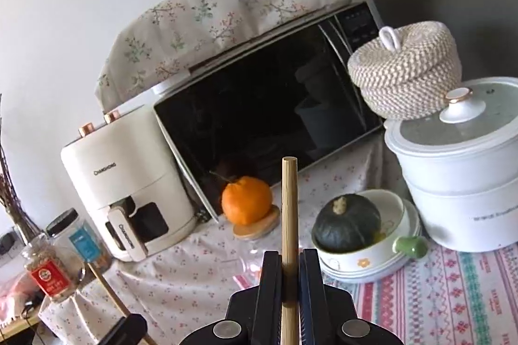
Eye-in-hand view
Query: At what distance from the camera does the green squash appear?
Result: 490 mm
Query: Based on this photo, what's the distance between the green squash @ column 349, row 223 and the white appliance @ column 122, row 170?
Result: 458 mm
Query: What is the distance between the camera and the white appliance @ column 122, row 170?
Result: 642 mm
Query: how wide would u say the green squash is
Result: 101 mm
